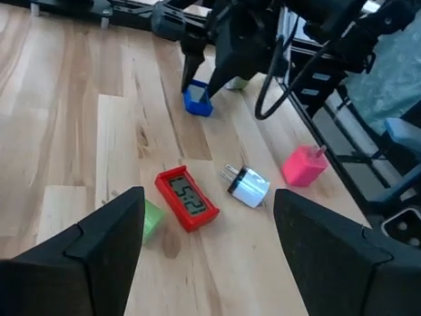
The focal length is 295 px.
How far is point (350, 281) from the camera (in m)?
0.065
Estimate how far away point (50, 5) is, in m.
0.460
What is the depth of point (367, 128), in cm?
233.7
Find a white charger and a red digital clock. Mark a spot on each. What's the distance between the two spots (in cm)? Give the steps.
White charger: at (247, 186), depth ≈ 30.2 cm
Red digital clock: at (186, 197), depth ≈ 29.0 cm
Difference in the image plane ≈ 6.3 cm
Depth difference = 30.2 - 29.0 = 1.2 cm
Straight-line distance = sqrt(difference in the image plane^2 + depth difference^2) = sqrt(6.3^2 + 1.2^2) = 6.4 cm
